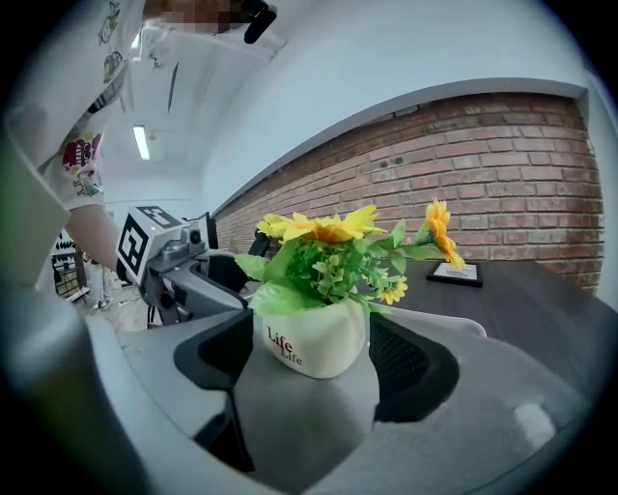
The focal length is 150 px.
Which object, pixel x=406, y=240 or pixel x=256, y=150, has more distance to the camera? Pixel x=256, y=150
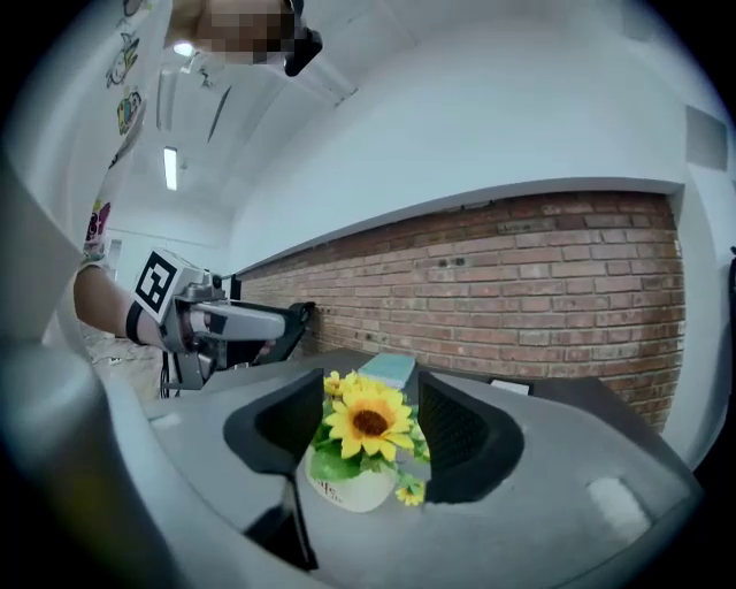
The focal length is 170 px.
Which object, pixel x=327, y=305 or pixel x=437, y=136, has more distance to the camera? Pixel x=327, y=305
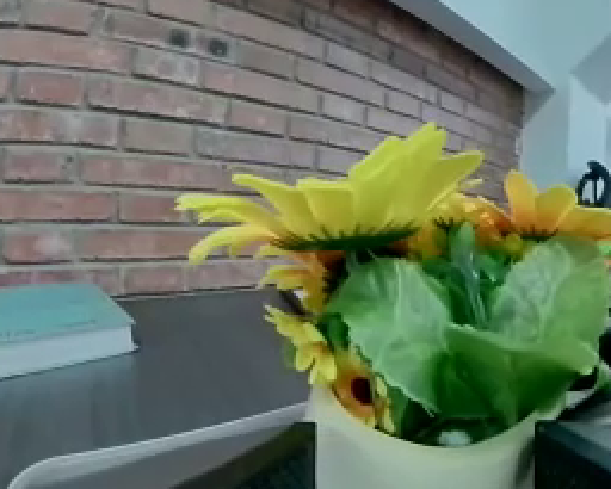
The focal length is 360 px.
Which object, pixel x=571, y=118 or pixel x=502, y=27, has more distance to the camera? Pixel x=571, y=118
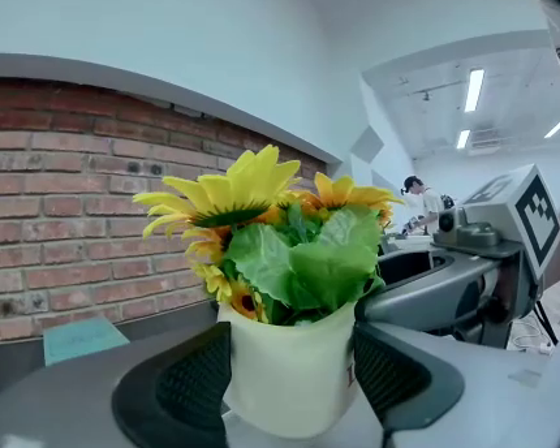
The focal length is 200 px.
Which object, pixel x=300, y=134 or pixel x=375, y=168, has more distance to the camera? Pixel x=375, y=168
